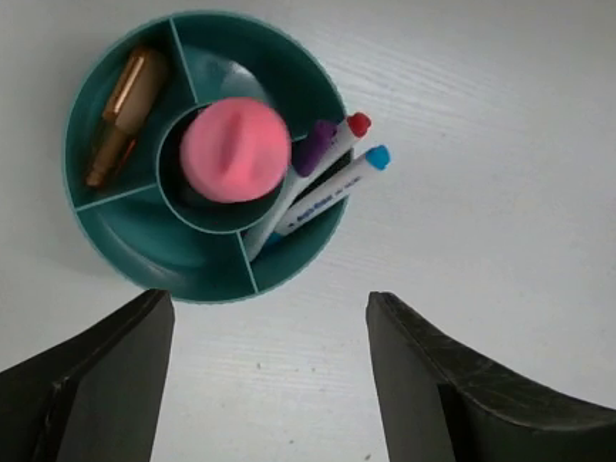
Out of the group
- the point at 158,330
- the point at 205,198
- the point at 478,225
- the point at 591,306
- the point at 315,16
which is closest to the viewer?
the point at 158,330

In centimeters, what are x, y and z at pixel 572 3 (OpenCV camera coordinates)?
(20.0, -17.3, 42.8)

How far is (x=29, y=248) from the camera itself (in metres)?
0.352

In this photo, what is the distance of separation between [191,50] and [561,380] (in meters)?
0.425

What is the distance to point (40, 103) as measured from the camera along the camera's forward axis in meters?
0.337

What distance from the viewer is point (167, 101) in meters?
0.298

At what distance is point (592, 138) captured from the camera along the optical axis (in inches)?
18.12

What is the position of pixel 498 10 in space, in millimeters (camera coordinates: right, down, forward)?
(139, -161, 412)

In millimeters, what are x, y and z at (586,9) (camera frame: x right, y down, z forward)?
(214, -170, 433)

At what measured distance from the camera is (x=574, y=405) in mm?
73

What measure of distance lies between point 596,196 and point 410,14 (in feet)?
0.740

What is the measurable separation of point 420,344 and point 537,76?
391mm

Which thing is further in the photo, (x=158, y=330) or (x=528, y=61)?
(x=528, y=61)

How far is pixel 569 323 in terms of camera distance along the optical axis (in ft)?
1.626

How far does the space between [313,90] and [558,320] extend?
325 mm

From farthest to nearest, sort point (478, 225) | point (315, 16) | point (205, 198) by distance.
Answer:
point (478, 225), point (315, 16), point (205, 198)

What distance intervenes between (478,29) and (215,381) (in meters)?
0.323

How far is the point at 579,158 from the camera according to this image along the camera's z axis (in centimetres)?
46.1

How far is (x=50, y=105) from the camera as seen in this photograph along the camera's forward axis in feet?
1.112

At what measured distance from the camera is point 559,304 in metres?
0.487

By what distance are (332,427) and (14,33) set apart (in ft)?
1.179

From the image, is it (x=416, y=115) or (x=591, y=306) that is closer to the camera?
(x=416, y=115)
